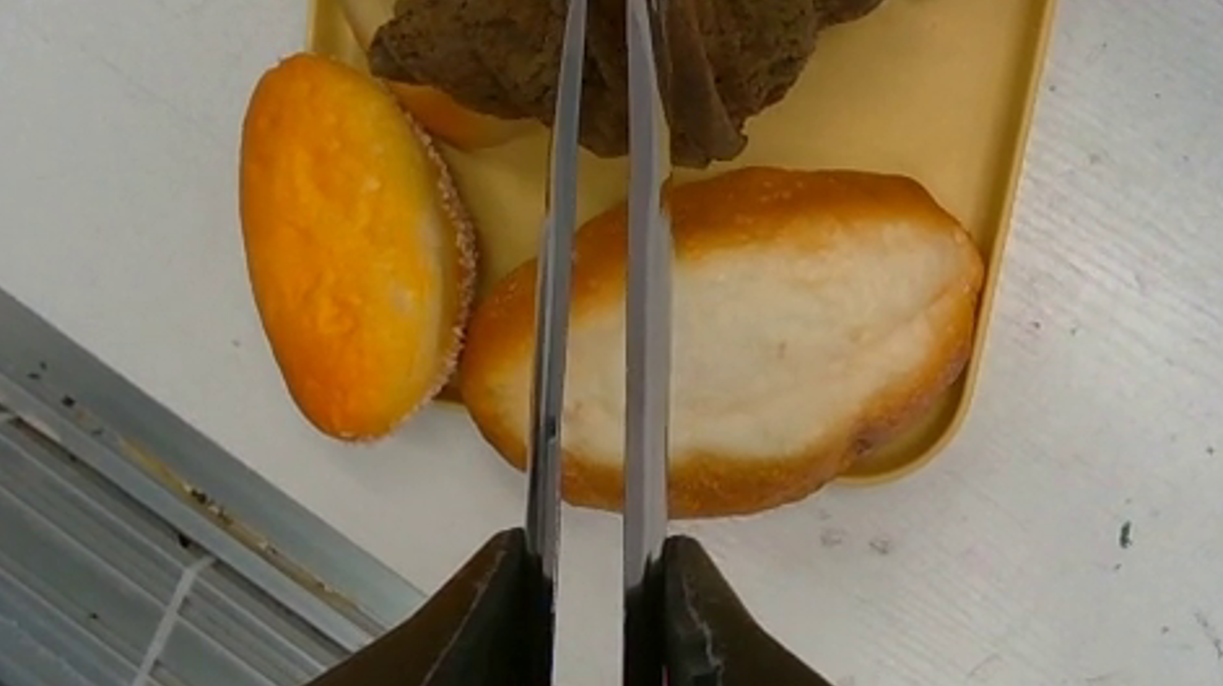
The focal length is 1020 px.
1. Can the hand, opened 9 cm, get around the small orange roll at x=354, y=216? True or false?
True
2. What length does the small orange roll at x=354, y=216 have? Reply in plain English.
The span of the small orange roll at x=354, y=216 along its longest direction is 11.0 cm.
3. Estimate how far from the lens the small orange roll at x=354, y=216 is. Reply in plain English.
The estimated depth of the small orange roll at x=354, y=216 from the camera is 28.4 cm.
